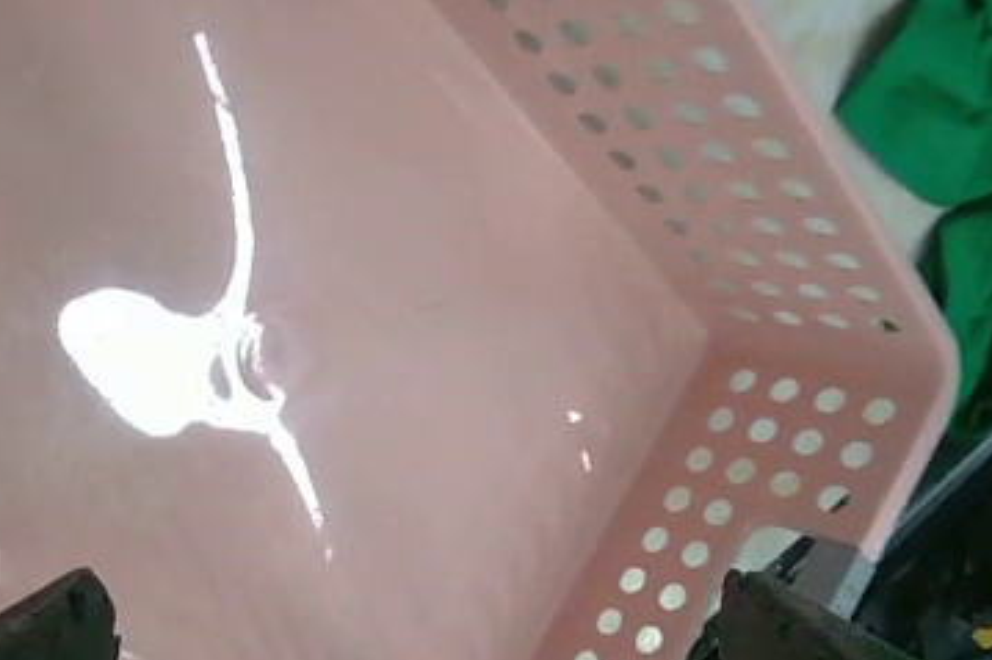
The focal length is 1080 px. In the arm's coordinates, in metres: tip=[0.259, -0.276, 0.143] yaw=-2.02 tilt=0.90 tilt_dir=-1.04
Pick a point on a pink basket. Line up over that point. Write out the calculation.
Pink basket: pixel (308, 219)
Going straight down, the gripper lands at: (120, 475)
Error right in the picture ≈ 0.049 m
Error up in the picture ≈ 0.060 m
Picture right, in the arm's axes = (cos(yaw), sin(yaw)) = (cos(-2.02), sin(-2.02)) = (-0.434, -0.901)
Picture up, in the arm's axes = (-sin(yaw), cos(yaw)) = (0.901, -0.434)
Move = error right × picture right + error up × picture up = 0.049 × (-0.434, -0.901) + 0.060 × (0.901, -0.434) = (0.033, -0.070) m
New position = tip + move = (0.259, -0.276) + (0.033, -0.070) = (0.292, -0.346) m
Distance to move = √(0.033² + (-0.070)²) = 0.077 m
Lined up already (within 0.02 m)? 0.077 ≥ 0.02, so no
